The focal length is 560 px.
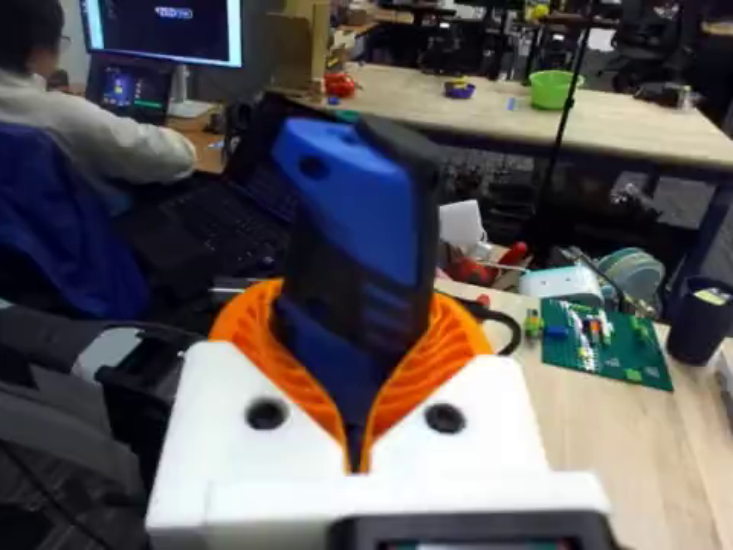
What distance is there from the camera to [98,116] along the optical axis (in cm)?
135.5

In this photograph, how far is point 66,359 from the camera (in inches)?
15.09

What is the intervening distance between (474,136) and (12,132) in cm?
154.3

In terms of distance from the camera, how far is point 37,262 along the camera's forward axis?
1.432 metres

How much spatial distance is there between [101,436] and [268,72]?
2184 millimetres

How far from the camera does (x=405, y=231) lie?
15.1 centimetres

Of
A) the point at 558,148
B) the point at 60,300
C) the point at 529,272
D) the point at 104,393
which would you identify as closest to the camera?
the point at 104,393

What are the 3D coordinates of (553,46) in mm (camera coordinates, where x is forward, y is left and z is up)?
(2770, -912, 1120)

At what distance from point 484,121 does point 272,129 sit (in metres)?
1.354

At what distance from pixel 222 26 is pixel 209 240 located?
109.6 centimetres

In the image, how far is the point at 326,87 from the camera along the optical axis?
2.380 metres

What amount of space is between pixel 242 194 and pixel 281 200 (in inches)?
3.92

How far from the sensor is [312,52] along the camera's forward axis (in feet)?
7.454

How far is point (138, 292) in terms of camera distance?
1.805m

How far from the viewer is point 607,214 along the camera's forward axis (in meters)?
2.448

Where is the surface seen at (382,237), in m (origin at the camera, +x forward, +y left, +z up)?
(0.151, -0.004, 0.010)

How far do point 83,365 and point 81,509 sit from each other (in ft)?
4.455

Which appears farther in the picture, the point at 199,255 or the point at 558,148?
the point at 558,148

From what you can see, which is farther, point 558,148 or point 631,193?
point 631,193

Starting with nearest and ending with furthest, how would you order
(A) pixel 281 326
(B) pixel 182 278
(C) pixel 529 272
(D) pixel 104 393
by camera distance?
(A) pixel 281 326 → (D) pixel 104 393 → (B) pixel 182 278 → (C) pixel 529 272

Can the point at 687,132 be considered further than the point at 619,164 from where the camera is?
Yes

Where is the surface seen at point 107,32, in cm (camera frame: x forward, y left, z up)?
(183.8, 87.8, 82.3)

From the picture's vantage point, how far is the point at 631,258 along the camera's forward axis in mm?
1103
